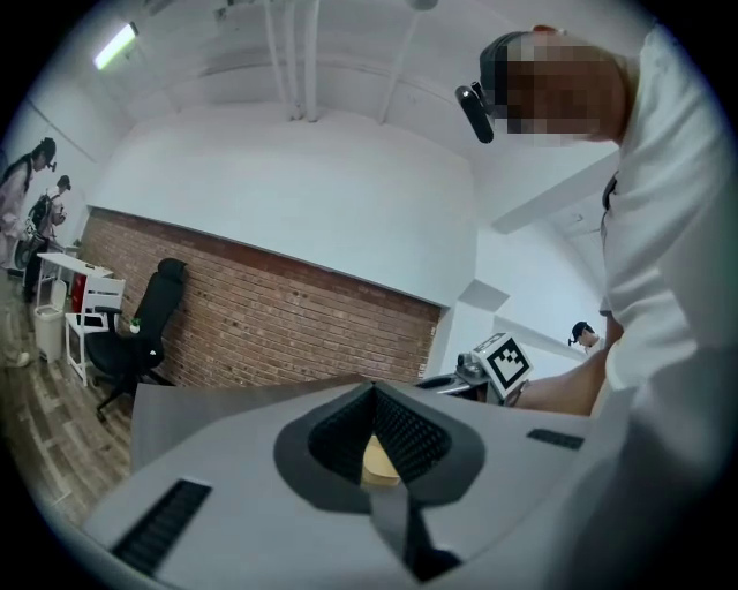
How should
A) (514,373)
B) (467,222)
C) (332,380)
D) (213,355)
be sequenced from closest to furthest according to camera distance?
1. (514,373)
2. (332,380)
3. (213,355)
4. (467,222)

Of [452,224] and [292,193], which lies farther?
[452,224]

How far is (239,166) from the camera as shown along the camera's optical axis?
3.443 ft

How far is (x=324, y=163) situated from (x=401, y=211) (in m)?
0.75

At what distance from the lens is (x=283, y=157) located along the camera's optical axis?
112.1 cm

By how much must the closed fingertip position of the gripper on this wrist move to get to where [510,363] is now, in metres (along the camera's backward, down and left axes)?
(-0.070, 0.033, -0.174)

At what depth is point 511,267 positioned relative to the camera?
3.824ft

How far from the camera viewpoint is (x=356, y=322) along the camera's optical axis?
4.142 feet

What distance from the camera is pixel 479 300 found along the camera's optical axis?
1.20 metres

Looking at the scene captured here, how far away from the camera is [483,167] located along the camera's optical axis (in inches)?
50.82

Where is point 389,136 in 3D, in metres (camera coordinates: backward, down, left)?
(-1.311, -1.544, -0.194)

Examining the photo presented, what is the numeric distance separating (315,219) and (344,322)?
0.76 metres

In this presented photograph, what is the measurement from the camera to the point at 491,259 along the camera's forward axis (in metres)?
1.12

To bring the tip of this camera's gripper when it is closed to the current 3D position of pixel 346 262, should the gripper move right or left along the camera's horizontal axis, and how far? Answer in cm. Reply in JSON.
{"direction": "left", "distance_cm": 15.9}

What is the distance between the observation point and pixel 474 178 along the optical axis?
1.44 m

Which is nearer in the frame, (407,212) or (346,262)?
(346,262)

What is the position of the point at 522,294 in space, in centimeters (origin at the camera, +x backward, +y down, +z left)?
(-138.0, -2.3, -151.3)

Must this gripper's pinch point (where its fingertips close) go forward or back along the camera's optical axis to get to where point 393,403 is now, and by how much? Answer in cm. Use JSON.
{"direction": "back", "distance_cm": 2.5}

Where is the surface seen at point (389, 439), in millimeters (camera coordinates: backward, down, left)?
(-83, 82, -12)

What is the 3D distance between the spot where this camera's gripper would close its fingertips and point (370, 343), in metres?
1.20

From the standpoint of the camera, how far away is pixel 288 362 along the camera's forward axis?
45.29 inches

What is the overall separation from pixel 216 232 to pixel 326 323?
1.09 m

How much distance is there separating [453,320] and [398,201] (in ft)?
3.31

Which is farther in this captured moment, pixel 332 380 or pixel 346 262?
pixel 346 262

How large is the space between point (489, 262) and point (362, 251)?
3.049 feet

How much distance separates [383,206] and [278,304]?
41.91 inches

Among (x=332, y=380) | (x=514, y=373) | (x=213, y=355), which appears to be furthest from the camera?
(x=213, y=355)
